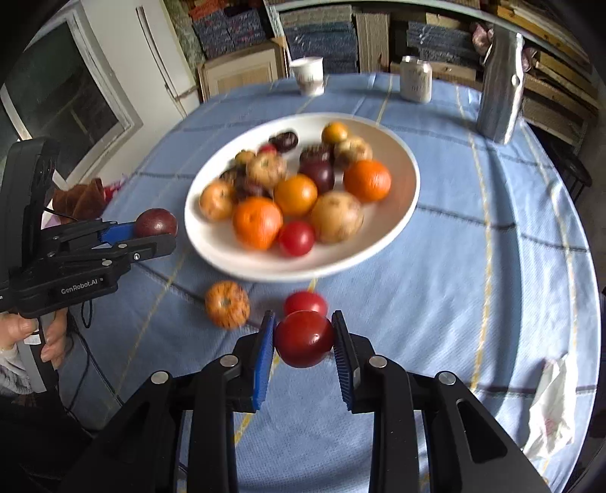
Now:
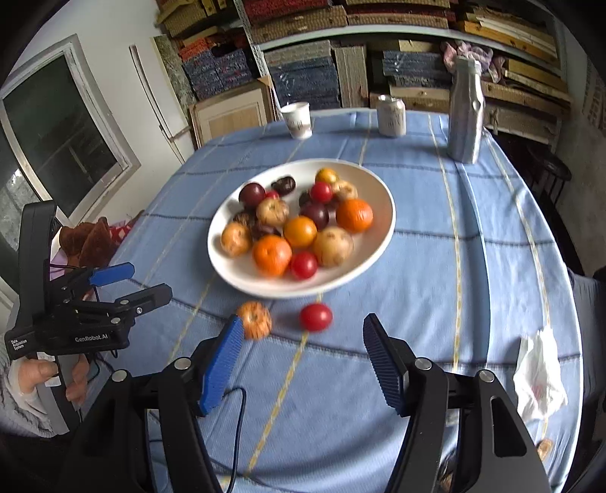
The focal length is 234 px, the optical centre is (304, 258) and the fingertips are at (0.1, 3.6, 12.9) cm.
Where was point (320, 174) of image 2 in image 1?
[328, 128]
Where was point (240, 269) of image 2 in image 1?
[219, 238]
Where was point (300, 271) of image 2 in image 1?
[291, 246]
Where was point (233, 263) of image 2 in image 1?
[212, 230]
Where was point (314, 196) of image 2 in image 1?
[319, 153]
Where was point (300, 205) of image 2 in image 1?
[300, 163]
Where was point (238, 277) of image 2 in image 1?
[213, 248]
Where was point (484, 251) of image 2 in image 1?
[519, 246]
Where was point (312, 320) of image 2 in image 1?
[301, 312]
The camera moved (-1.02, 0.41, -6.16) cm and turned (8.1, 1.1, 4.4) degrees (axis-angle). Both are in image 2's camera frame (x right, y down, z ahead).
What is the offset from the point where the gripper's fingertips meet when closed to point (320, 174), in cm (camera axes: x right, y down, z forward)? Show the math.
In image 1: (328, 128)
Lens distortion: too large to triangulate
Depth ≈ 33.4 cm
Right of the camera ≈ 2.3 cm
Down from the camera ≈ -12.7 cm
From the fingertips = (right, down, depth) - fingertips = (2.3, -12.7, 33.4) - (0.1, 3.6, 12.9) = (2.2, -16.3, 20.5) cm
Would the fingertips close on that exact spot? no
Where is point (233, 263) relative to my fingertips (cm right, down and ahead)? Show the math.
In image 1: (212, 230)
Lens distortion: too large to triangulate
Depth ≈ 30.1 cm
Right of the camera ≈ -9.4 cm
Down from the camera ≈ 0.6 cm
From the fingertips = (right, down, depth) - fingertips = (-9.4, 0.6, 30.1) - (0.1, 3.6, 12.9) = (-9.5, -3.0, 17.2) cm
Would the fingertips close on that exact spot? no
